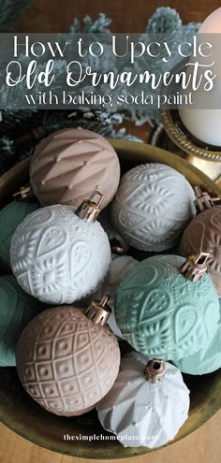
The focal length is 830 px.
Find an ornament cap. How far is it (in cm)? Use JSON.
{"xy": [90, 208], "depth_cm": 49.7}
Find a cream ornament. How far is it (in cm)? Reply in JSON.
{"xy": [61, 253], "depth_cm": 49.2}
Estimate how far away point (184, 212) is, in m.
0.543
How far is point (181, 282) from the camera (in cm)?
48.5
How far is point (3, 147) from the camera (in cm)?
63.8
